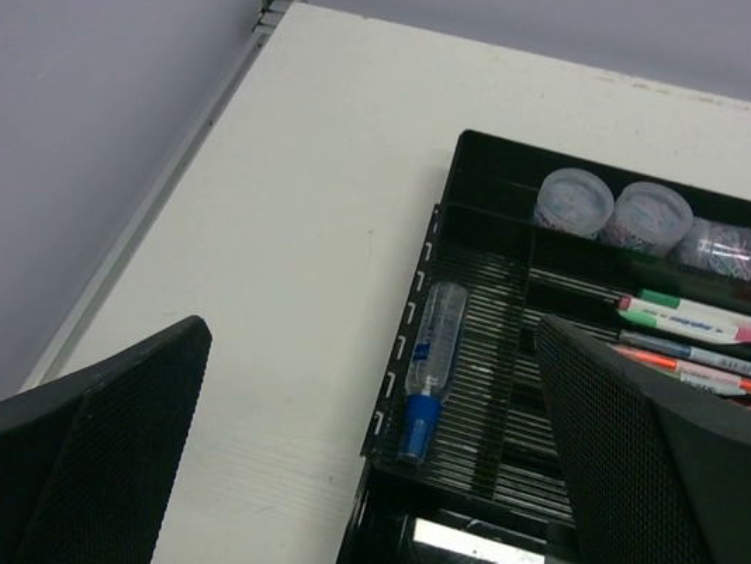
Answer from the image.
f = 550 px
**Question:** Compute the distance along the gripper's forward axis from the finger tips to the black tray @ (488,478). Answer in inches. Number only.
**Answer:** 2.0

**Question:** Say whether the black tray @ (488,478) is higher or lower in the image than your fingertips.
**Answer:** lower

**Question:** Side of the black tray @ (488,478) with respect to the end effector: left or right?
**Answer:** right

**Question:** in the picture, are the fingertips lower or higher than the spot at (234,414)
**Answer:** higher

